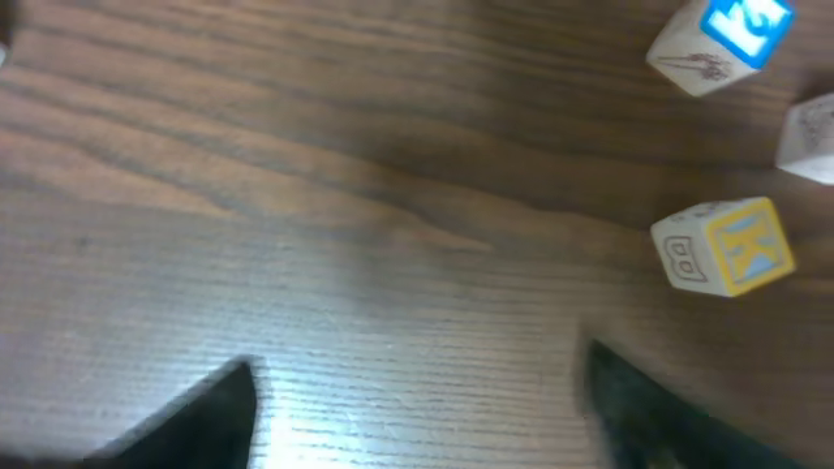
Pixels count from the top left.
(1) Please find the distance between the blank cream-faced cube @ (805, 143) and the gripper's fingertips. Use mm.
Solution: 202
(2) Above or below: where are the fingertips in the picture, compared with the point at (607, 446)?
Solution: above
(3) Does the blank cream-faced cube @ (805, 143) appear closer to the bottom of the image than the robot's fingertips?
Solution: no
